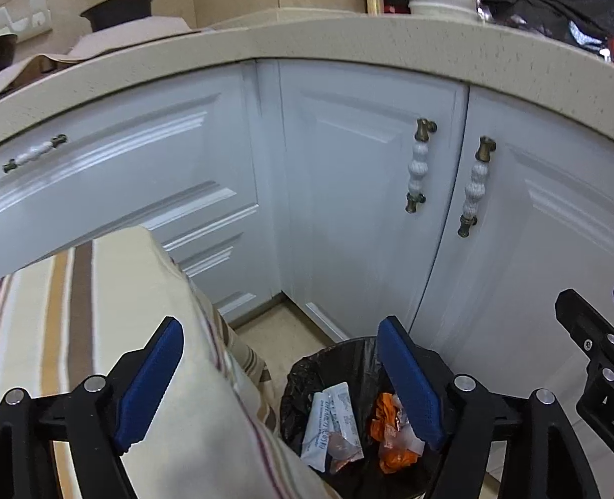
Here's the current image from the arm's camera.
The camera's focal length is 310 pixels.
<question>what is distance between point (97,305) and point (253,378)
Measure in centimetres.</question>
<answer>43.2 centimetres.</answer>
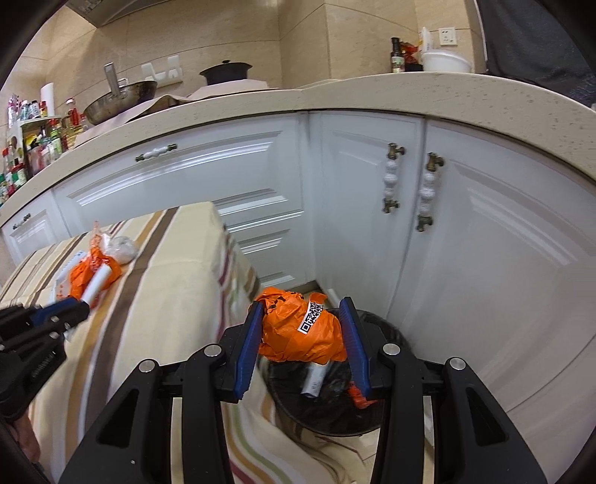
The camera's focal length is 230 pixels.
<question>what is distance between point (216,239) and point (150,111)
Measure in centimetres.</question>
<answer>47.9 centimetres.</answer>
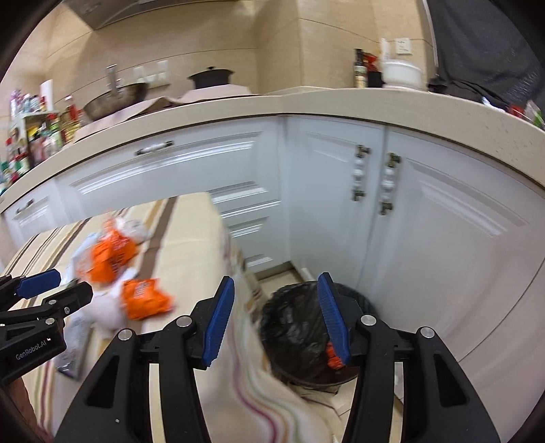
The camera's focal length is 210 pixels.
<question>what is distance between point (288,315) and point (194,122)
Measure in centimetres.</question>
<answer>59.2 centimetres.</answer>
